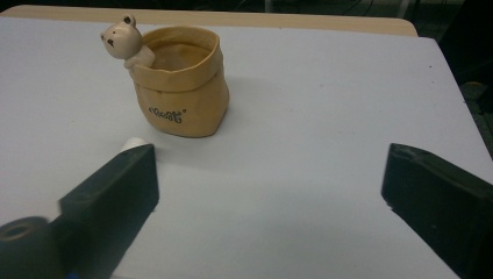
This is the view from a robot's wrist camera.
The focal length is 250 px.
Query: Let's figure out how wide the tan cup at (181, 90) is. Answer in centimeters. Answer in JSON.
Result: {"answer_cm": 7.3}
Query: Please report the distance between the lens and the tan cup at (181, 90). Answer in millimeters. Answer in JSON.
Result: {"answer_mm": 192}
